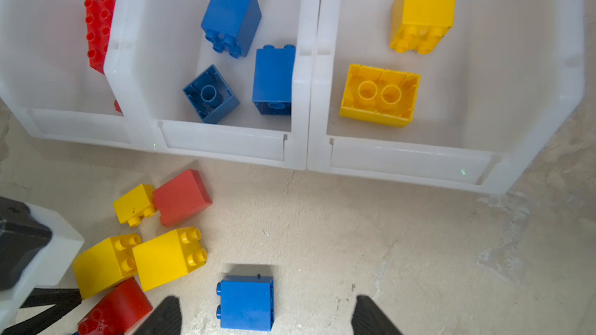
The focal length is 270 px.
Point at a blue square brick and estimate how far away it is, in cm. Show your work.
Position in the image: (233, 14)
Endpoints: (206, 10), (256, 28)
Size in the image = √((256 − 206)² + (28 − 10)²) = 53 px
Physical size ≈ 4.2 cm
Distance = focal length × physical size / size in the image = 270 × 4.2 / 53 = 21.4 cm
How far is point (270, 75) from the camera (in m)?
0.20
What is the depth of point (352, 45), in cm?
21.7
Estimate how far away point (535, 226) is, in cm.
18.2
